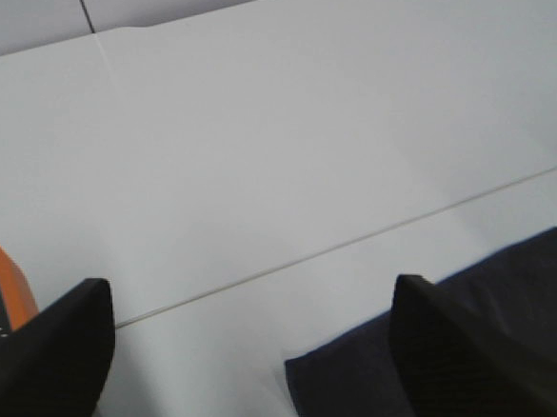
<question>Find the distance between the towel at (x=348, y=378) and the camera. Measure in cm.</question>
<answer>41.5 centimeters</answer>
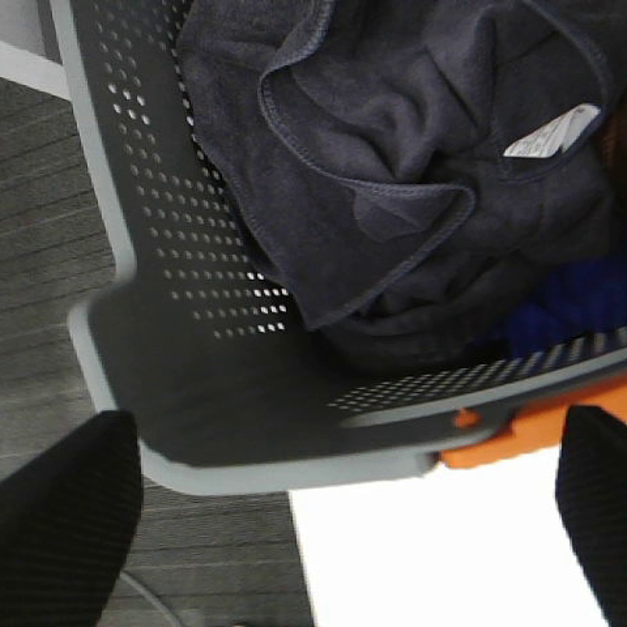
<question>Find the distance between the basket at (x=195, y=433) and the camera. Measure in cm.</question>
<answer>25.2 centimeters</answer>
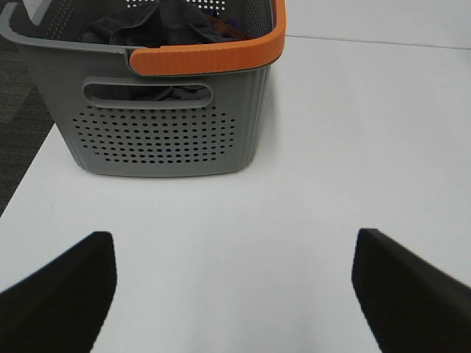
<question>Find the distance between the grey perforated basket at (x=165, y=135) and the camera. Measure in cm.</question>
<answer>39.0 centimeters</answer>
